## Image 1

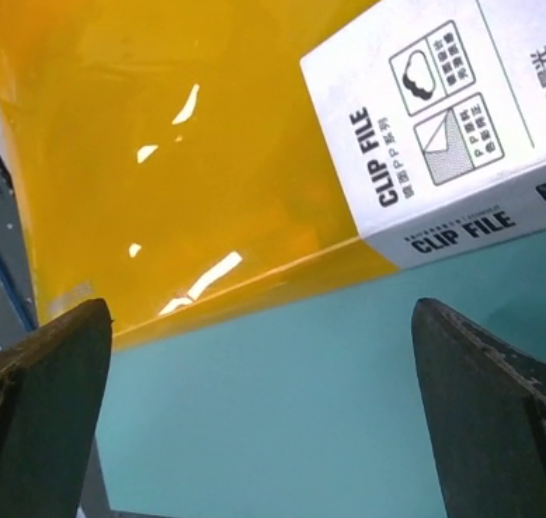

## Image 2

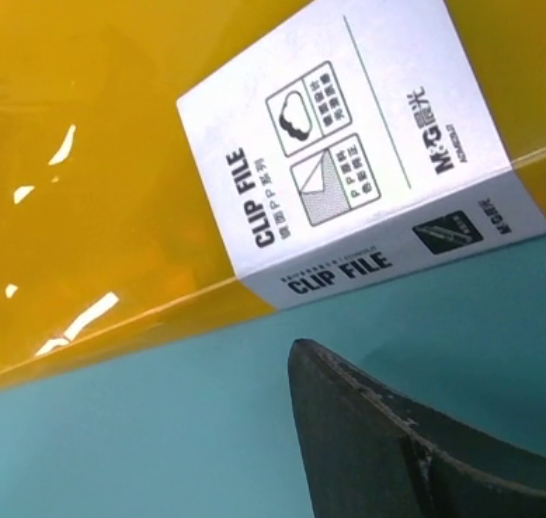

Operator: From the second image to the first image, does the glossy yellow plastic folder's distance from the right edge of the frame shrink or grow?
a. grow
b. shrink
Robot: b
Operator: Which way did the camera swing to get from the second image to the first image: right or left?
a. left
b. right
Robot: a
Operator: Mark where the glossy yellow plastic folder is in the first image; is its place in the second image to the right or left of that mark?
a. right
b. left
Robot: b
